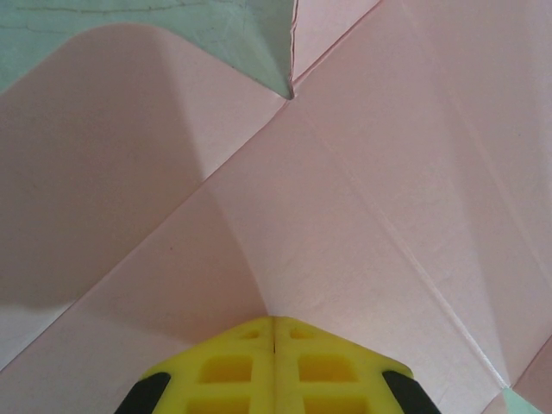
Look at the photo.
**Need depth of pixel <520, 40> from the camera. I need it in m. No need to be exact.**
0.11 m.

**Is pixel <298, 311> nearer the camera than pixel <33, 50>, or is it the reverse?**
Pixel <33, 50>.

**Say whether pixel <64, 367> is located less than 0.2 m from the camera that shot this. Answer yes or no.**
Yes.

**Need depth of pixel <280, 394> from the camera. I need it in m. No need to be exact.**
0.06 m.

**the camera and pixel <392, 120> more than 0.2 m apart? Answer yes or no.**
No.

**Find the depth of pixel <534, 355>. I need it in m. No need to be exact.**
0.14 m.

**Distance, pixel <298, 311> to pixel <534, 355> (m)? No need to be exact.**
0.11 m.

